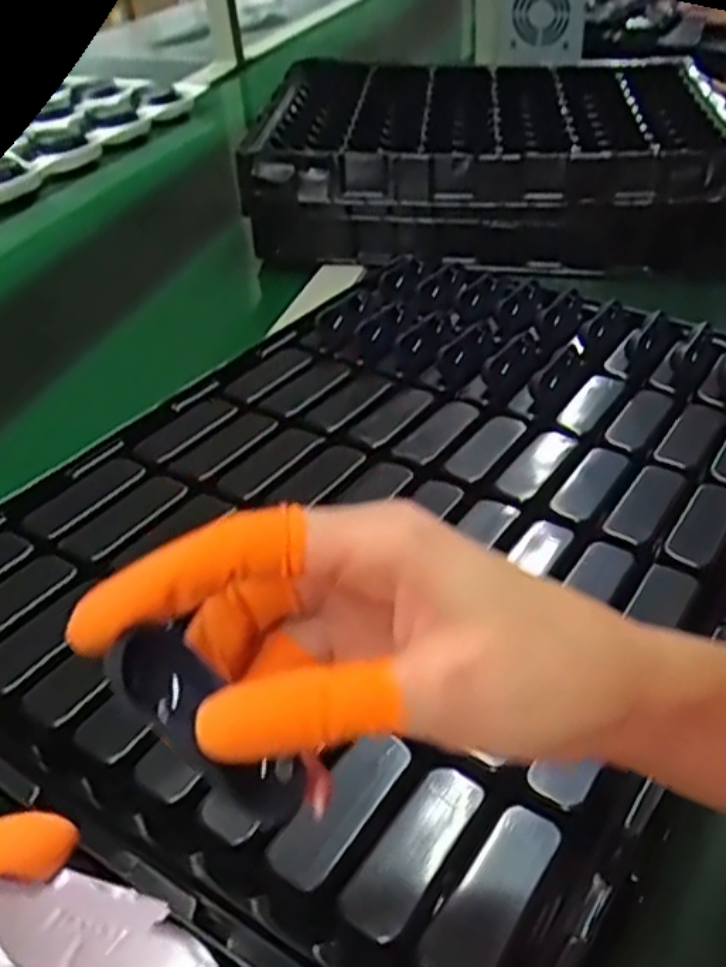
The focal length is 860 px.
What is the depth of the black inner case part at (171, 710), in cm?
20.2
